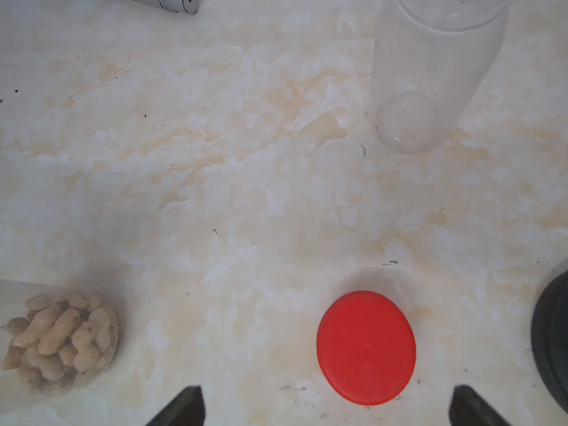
If the emptied jar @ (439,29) were pushed directly away from the centre of the photo, which way would it move in the image, left or right?
=> right
If the screen darkens row by row starting at the bottom, which of the emptied jar or the red lid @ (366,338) goes dark first?
=> the red lid
In top-left-origin pixel coordinates, is the y of the red lid minus the y of the emptied jar positive or negative?
=> positive
If the photo were rotated 180 degrees, which side would the emptied jar end up on, right or left?
=> left
